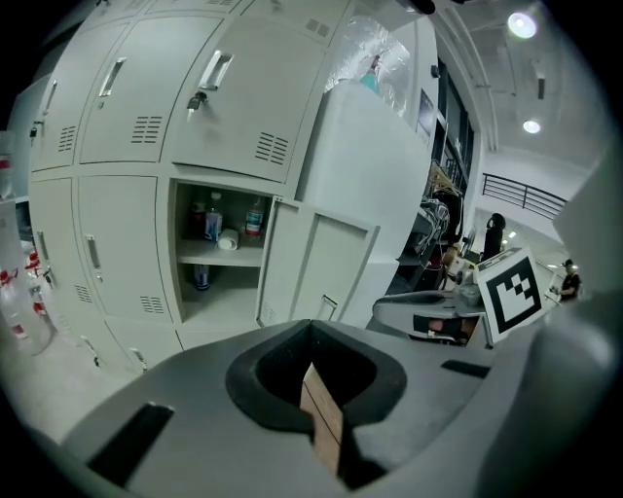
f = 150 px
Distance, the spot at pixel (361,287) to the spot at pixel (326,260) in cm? About 32.9cm
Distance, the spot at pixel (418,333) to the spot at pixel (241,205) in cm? About 68.6cm
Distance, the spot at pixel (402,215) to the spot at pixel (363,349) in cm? About 58.7cm
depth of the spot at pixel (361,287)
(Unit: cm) About 52.3cm
